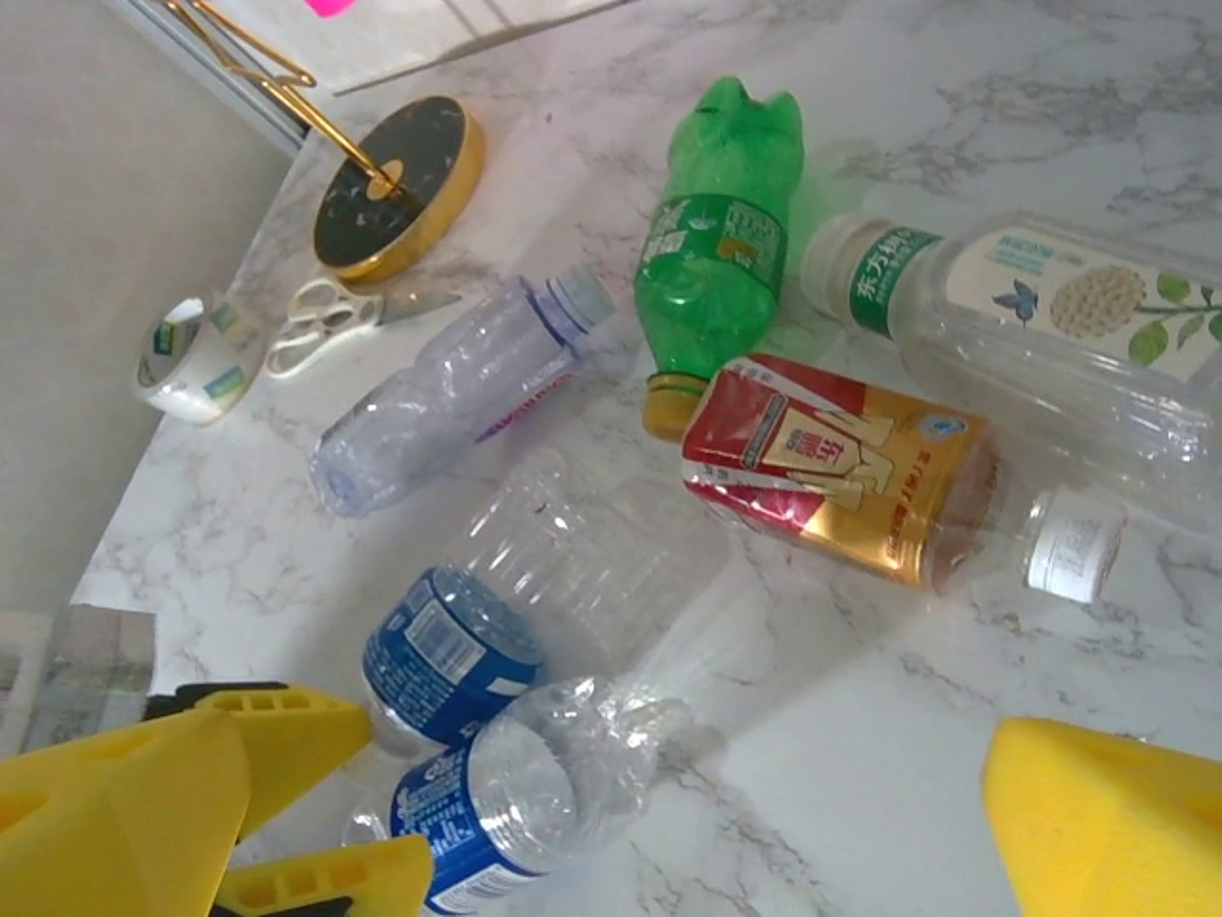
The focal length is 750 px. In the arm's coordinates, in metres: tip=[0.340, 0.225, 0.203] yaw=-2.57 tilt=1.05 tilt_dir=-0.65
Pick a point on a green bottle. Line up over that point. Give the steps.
Green bottle: pixel (711, 272)
Where the gripper would land: (926, 838)
Error right in the image ≈ -0.030 m
Error up in the image ≈ 0.198 m
Image right, in the arm's axes = (cos(yaw), sin(yaw)) = (cos(-2.57), sin(-2.57)) = (-0.841, -0.541)
Image up, in the arm's axes = (-sin(yaw), cos(yaw)) = (0.541, -0.841)
Move = error right × image right + error up × image up = -0.030 × (-0.841, -0.541) + 0.198 × (0.541, -0.841) = (0.132, -0.150) m
Goal = tip + move = (0.340, 0.225) + (0.132, -0.150) = (0.472, 0.075) m
Distance to move = √(0.132² + (-0.150)²) = 0.200 m
Already lined up (within 0.02 m)? 0.200 ≥ 0.02, so no
